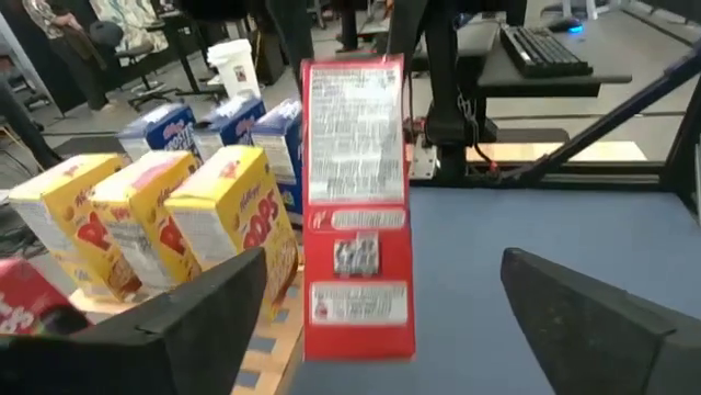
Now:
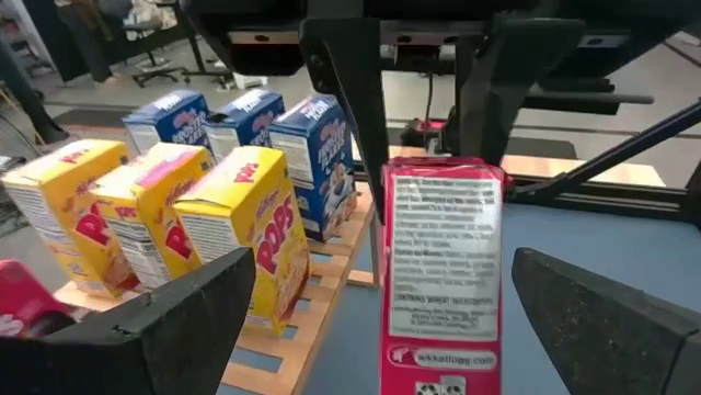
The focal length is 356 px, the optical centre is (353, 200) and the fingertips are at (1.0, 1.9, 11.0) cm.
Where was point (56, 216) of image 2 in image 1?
[58, 225]
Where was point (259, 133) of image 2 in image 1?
[242, 136]
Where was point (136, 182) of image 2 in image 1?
[128, 185]
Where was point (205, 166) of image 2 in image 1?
[192, 169]
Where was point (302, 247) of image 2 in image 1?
[289, 237]
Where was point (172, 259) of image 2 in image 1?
[168, 255]
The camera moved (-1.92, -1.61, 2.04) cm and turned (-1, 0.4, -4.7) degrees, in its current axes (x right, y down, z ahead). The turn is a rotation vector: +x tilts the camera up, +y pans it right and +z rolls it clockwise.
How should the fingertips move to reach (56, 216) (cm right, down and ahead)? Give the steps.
Same point in image 1: (58, 225)
Lens distortion: small
With the camera's turn undone = (58, 225) rotated by (1, -0.4, 4.7) degrees = (53, 194)
Shift in y = 194 − 216 = -22 px
Pixels from centre = 194 − 200 = -6 px
Depth = (focal length × move down − pixels from centre × move ahead) ÷ shift = (356 × (-1.61) − (-6) × 2.04) ÷ (-22) = (-573.16 − (-12.24)) ÷ (-22) = -560.92 ÷ (-22) = 25.5 cm
Right of the camera ≈ -21.6 cm
Down from the camera ≈ 1.2 cm
From the fingertips = (right, down, depth) − fingertips = (-21.6, 1.2, 25.5) − (1.0, 1.9, 11.0) = (-22.6, -0.7, 14.5) cm
Is that point where the fingertips would close? no
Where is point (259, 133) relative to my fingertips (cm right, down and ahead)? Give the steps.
Same point in image 1: (242, 136)
Lens distortion: small
With the camera's turn undone = (242, 136) rotated by (1, -0.4, 4.7) degrees = (245, 120)
Shift in x = 245 − 259 = -14 px
Pixels from centre = 245 − 353 = -108 px
Depth = (focal length × move right − pixels from centre × move ahead) ÷ shift = (356 × (-1.92) − (-108) × 2.04) ÷ (-14) = (-683.52 − (-220.32)) ÷ (-14) = -463.2 ÷ (-14) = 33.1 cm
Right of the camera = (x − centre x) × depth ÷ focal length = (259 − 353) × 33.1 ÷ 356 = -8.7 cm
Down from the camera = (y − centre y) × depth ÷ focal length = (133 − 200) × 33.1 ÷ 356 = -6.2 cm
From the fingertips = (right, down, depth) − fingertips = (-8.7, -6.2, 33.1) − (1.0, 1.9, 11.0) = (-9.7, -8.1, 22.1) cm
Is that point where the fingertips would close? no
